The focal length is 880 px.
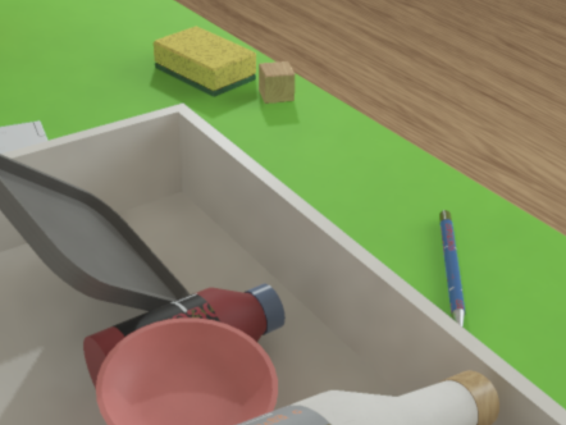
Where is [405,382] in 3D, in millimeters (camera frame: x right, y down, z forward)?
(73, 101, 523)

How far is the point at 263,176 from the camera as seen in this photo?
1.964ft

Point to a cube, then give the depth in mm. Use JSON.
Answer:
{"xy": [277, 82], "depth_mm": 836}

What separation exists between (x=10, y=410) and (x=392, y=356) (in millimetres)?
226

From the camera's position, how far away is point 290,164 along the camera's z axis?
756 millimetres

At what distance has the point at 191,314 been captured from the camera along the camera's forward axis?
51.2 centimetres

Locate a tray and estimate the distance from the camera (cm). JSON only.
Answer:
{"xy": [77, 234], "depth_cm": 54.5}

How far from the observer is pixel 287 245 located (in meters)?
0.593

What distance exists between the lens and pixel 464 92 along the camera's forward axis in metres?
2.838

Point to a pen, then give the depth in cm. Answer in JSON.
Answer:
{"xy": [452, 268], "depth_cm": 62.6}

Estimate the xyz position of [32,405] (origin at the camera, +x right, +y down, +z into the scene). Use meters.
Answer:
(-0.146, 0.113, 0.520)

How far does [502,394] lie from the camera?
0.450m

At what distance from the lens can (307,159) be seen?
0.764 m

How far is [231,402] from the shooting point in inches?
18.68

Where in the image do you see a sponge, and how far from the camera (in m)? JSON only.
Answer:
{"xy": [205, 60], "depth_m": 0.852}

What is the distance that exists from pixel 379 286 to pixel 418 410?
0.123m
